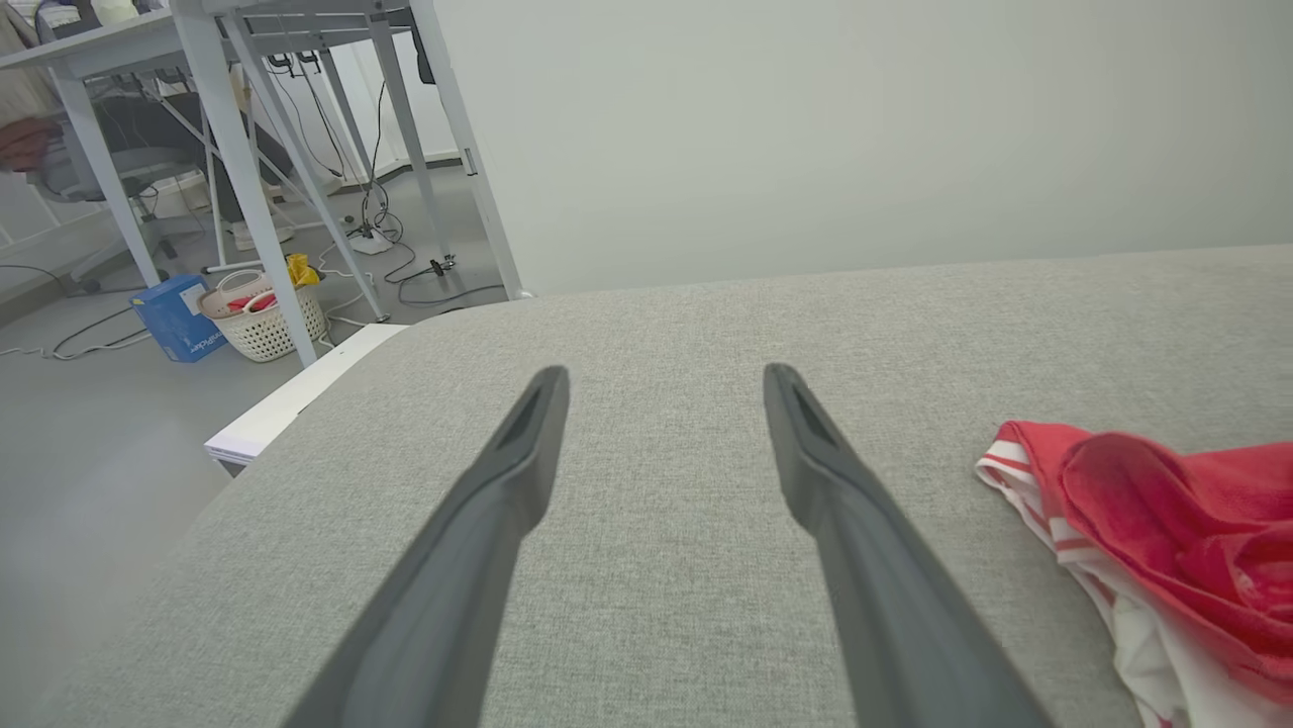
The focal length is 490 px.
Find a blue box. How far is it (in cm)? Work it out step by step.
Position in the image: (182, 330)
Opposite edges: (163, 282), (198, 359)
Span in the image = √((198 − 163)² + (359 − 282)²) = 85 px
Physical span ≈ 23.0 cm
Depth = focal length × physical span / span in the image = 490 × 23.0 / 85 = 132.6 cm
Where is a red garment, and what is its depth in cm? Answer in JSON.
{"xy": [1187, 514], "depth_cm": 15.0}
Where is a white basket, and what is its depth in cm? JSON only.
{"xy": [254, 332], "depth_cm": 123.0}
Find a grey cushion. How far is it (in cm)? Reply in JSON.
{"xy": [671, 628], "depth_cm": 18.9}
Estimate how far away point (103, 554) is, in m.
0.854
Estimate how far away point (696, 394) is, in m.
0.295
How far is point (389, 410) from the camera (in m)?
0.351
